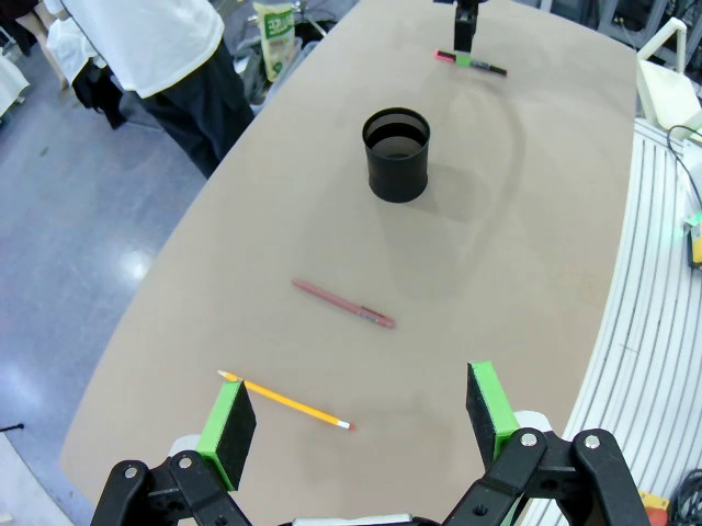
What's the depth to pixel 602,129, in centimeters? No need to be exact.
The camera is 54 cm from pixel 602,129.
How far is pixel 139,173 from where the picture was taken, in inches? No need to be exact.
74 in from the camera.
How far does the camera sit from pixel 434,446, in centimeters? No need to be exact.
Around 42 cm.
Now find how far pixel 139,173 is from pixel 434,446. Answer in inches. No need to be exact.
Around 81 in.
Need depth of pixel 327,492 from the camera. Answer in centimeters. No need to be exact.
41 cm or so.
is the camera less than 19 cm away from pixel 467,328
No
